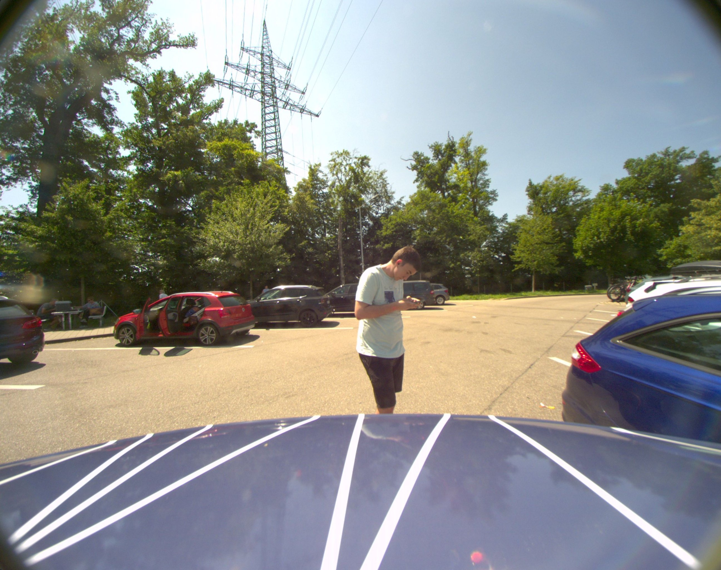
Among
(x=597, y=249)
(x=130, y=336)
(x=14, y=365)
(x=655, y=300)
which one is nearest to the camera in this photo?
(x=655, y=300)

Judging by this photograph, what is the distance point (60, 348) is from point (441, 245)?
2745cm

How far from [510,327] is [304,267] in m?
16.9

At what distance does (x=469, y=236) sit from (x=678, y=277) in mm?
22394

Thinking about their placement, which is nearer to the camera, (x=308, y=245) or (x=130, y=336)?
(x=130, y=336)

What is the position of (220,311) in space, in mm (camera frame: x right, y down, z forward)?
(-3900, 654, 6998)

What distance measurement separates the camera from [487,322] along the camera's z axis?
33.3ft

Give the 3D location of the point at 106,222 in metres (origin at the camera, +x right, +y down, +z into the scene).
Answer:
(-12.36, -3.16, 12.27)

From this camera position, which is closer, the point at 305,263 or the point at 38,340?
the point at 38,340

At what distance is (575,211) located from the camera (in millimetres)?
38517

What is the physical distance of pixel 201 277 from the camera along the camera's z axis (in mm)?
20421

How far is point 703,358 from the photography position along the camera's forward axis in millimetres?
1280

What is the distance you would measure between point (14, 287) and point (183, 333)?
17594 mm

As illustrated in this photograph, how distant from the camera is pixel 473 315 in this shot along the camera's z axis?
1253cm

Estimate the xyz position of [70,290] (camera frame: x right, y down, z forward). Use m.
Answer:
(-18.78, 0.14, 16.32)

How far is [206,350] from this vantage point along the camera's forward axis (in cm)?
677

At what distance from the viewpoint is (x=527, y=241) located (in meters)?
26.7

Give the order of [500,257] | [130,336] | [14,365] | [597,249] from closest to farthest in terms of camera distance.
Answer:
[14,365] → [130,336] → [597,249] → [500,257]

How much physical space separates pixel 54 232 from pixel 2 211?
13983mm

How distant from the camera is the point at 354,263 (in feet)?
93.5

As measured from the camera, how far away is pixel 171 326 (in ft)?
21.8

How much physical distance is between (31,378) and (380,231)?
84.7ft

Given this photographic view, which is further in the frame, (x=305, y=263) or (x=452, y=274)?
(x=452, y=274)
